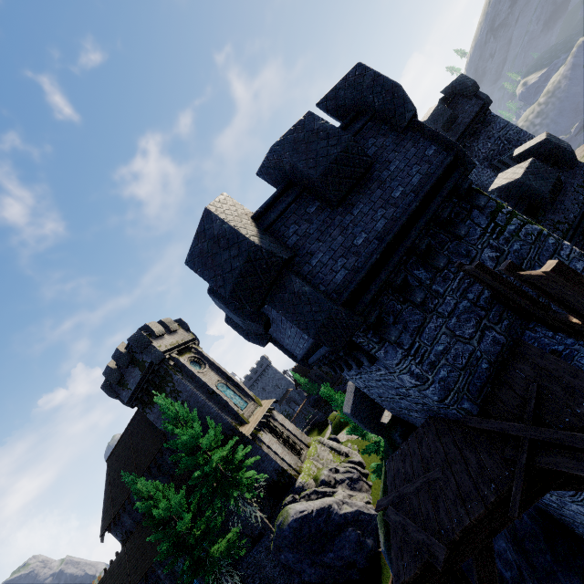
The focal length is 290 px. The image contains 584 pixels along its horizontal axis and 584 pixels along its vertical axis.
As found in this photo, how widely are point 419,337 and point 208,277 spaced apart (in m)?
4.42

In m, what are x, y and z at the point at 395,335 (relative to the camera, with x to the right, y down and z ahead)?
(2.02, 0.85, 5.70)

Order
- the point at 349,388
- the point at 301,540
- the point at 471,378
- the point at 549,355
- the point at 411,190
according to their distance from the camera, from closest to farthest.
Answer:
the point at 549,355, the point at 471,378, the point at 411,190, the point at 349,388, the point at 301,540

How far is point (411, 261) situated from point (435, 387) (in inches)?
104

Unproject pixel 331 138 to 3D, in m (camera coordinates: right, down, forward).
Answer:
(0.83, -3.22, 6.12)

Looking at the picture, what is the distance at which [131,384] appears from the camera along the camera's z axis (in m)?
28.3

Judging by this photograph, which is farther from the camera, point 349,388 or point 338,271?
point 349,388

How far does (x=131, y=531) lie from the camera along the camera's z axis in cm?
2978

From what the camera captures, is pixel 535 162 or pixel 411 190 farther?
pixel 535 162

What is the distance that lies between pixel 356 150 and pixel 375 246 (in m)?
2.12

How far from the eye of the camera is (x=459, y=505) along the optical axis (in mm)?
4430

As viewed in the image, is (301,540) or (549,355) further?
(301,540)

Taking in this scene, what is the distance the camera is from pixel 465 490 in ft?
14.8

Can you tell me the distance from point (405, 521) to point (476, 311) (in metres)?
4.22

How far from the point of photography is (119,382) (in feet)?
93.9

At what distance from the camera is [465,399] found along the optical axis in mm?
5559

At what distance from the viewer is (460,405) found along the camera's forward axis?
554 cm

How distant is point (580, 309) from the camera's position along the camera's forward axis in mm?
3242

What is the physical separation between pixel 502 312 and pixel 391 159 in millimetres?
4113

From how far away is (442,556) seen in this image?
409cm

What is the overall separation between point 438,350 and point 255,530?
25728 millimetres

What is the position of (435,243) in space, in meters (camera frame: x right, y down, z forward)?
(3.25, -1.10, 6.59)

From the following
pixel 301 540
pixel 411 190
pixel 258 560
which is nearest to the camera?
pixel 411 190
